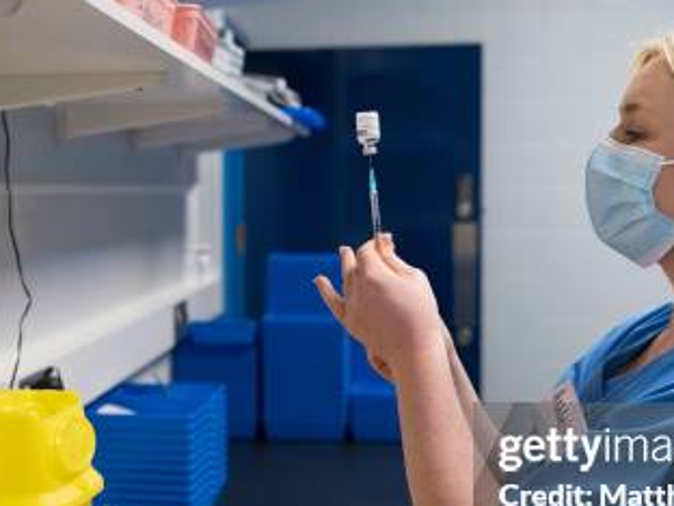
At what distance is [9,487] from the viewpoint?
1.09m

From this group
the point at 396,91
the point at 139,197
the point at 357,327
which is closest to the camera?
the point at 357,327

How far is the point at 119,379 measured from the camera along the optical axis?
2.41 m

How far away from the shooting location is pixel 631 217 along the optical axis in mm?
1303

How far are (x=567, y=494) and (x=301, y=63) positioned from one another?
136 inches

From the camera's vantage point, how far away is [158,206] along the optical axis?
304 centimetres

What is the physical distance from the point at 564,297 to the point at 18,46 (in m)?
3.33

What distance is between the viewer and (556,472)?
1088 millimetres

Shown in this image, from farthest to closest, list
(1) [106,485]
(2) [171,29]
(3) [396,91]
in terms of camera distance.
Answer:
(3) [396,91] > (1) [106,485] > (2) [171,29]

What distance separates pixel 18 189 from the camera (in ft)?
6.25

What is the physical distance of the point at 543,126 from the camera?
433 cm

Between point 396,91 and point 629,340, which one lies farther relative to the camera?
point 396,91

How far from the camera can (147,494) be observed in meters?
1.97

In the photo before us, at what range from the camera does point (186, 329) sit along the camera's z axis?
3.15 m

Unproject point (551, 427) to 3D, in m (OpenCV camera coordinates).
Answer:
(0.26, 0.21, 1.34)

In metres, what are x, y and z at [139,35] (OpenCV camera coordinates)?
(-0.20, -0.22, 1.17)

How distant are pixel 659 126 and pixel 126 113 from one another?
1150 mm

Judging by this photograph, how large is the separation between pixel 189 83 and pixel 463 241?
2.80 metres

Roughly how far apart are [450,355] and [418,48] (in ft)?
10.3

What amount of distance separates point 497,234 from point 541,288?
0.88ft

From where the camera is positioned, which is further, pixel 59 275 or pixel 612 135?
pixel 59 275

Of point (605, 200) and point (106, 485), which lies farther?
point (106, 485)

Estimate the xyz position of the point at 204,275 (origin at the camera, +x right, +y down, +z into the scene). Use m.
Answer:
(-0.43, 0.08, 3.69)
